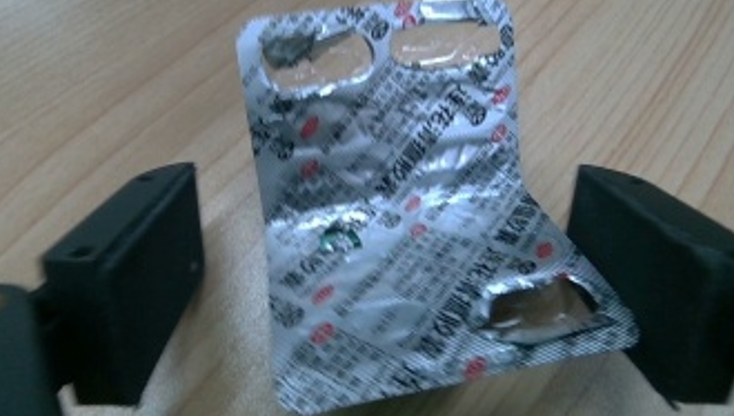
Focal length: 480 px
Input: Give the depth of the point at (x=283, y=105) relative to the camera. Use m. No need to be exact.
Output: Around 0.10 m.
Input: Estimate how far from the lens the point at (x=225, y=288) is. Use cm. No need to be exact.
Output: Around 10 cm.
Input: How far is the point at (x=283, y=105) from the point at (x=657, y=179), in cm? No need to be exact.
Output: Around 9 cm.
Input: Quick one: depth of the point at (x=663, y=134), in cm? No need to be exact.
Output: Around 12 cm.
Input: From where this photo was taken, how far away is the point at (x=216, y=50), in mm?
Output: Around 126 mm.
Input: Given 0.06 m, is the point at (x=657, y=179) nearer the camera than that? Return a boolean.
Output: False
